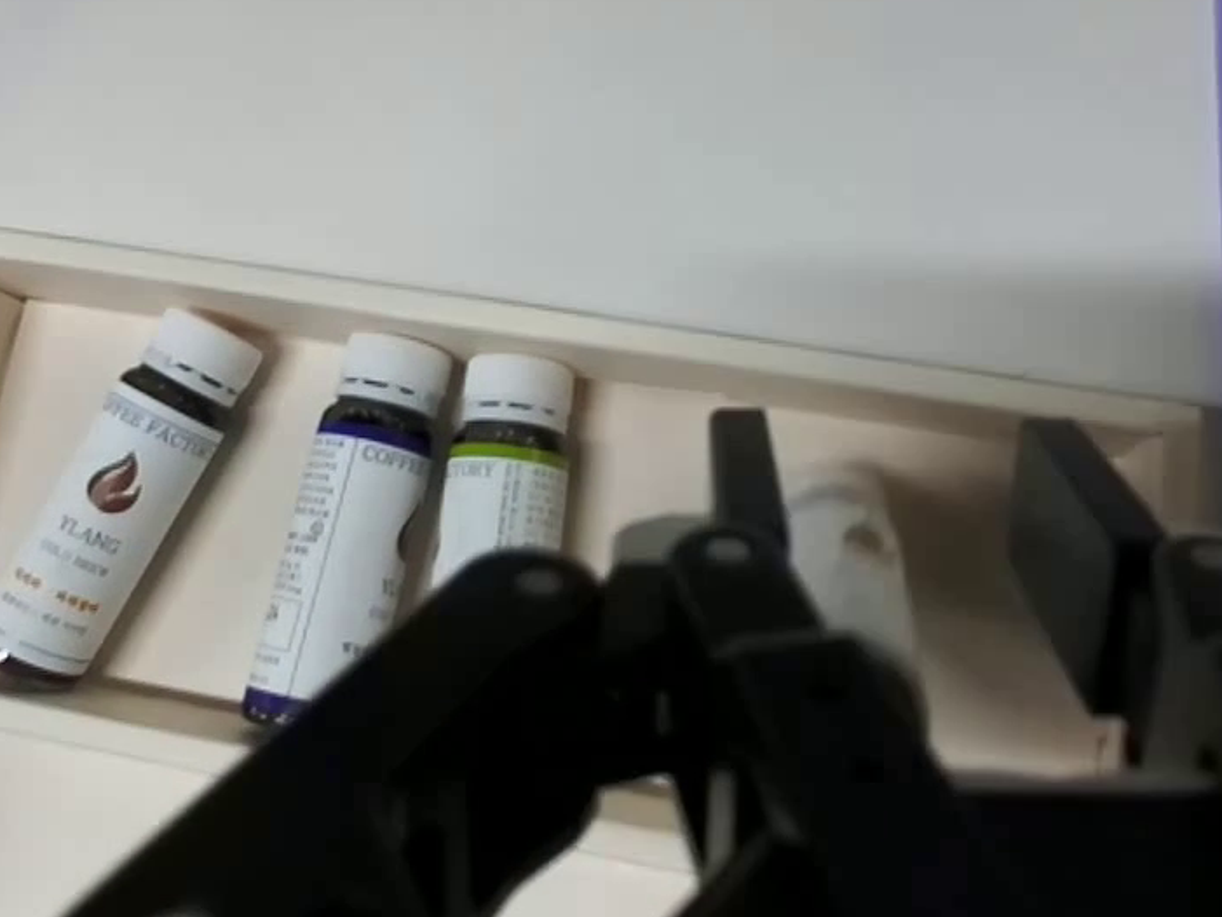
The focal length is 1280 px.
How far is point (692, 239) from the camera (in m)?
0.275
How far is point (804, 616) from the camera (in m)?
0.115
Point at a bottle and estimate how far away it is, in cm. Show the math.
Pixel: (152, 440)
Opposite edges: (10, 674), (220, 328)
Apparent span = √((220 - 10)² + (674 - 328)²) = 405 px
True span ≈ 7.7 cm
Depth = focal length × true span / apparent span = 1280 × 7.7 / 405 = 24.3 cm
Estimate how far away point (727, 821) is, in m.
0.104
